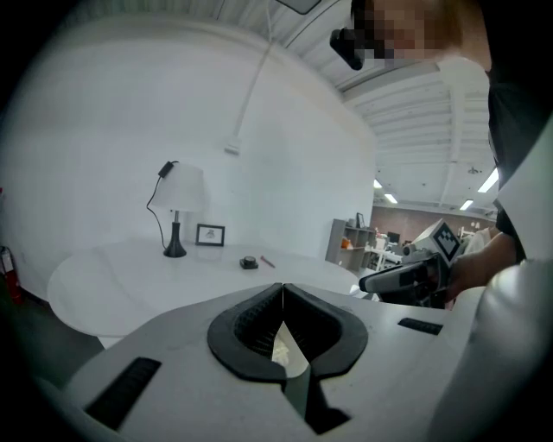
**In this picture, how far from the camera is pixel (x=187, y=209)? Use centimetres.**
~41.2 centimetres

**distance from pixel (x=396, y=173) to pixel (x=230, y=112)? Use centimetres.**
~378.3 centimetres

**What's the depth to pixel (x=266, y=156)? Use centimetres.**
~78.6 centimetres

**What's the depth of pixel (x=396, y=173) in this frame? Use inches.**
~99.0 inches

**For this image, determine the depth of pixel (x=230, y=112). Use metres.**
~0.619 metres

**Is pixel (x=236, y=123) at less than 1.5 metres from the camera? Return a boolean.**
true

